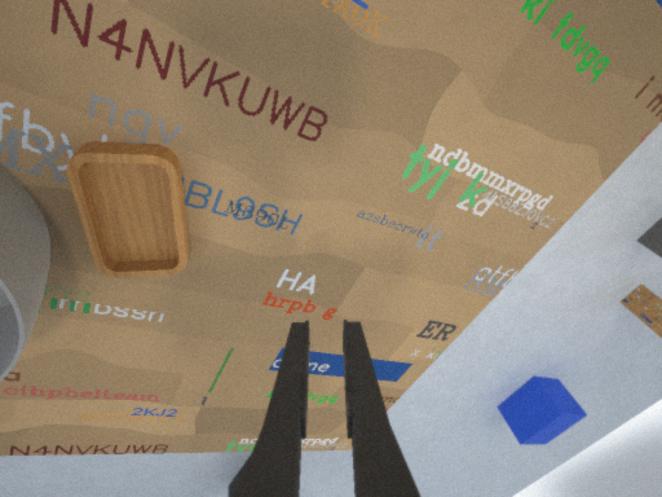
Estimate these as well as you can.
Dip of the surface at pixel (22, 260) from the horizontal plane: 86 degrees
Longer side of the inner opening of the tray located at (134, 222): 6.1 cm
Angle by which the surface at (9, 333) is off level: 83 degrees
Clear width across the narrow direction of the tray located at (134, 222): 3.6 cm
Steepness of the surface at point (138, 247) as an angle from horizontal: 0 degrees
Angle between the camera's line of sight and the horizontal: 49 degrees
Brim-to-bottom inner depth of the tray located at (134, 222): 0.8 cm
